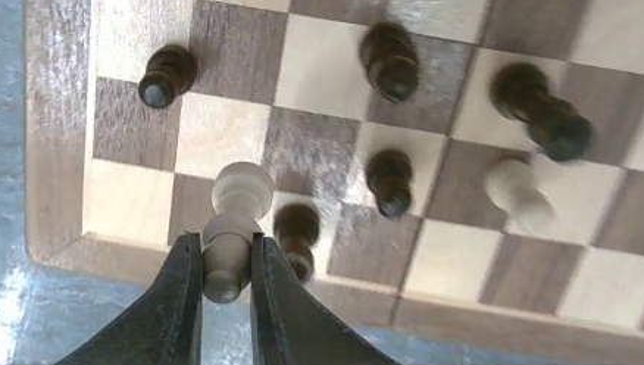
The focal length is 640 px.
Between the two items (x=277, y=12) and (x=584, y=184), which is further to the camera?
(x=584, y=184)

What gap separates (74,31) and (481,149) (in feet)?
0.46

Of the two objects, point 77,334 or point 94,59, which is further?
point 77,334

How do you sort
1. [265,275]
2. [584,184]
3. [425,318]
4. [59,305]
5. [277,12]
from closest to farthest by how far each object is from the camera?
[265,275] → [277,12] → [584,184] → [425,318] → [59,305]

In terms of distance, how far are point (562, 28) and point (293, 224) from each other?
103 millimetres

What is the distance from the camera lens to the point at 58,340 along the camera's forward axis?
0.28 m

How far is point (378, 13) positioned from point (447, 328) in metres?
0.12

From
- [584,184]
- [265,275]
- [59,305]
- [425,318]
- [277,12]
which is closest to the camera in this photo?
[265,275]

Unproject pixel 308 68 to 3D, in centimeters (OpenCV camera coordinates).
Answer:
(-0.5, -3.6, 20.3)

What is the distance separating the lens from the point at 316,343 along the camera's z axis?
85mm

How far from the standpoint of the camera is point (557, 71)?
0.673 ft

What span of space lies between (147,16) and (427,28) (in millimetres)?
87

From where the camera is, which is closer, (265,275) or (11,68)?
(265,275)

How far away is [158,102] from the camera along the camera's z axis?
0.592ft

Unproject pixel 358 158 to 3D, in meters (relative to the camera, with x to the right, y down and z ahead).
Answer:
(0.011, -0.008, 0.217)

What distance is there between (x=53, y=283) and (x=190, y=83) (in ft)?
0.43

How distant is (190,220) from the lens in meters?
0.23

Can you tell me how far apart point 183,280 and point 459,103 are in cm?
12.8

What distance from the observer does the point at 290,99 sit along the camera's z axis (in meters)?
0.21

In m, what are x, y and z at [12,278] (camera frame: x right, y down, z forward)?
(-0.139, 0.043, 0.269)

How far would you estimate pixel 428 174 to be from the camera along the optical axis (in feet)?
0.72

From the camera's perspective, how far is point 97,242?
0.763 feet

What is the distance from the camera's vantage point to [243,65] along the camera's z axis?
20.2 cm
